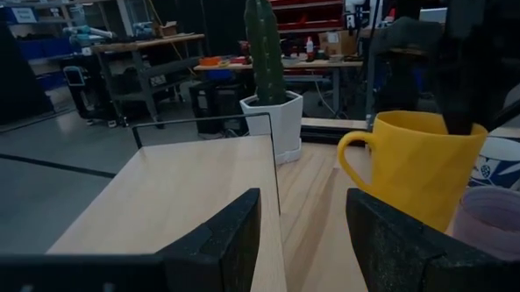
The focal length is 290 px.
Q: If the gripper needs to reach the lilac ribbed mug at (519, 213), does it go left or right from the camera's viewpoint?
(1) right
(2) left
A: (1) right
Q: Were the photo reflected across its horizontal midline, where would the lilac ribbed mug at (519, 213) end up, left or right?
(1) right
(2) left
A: (1) right
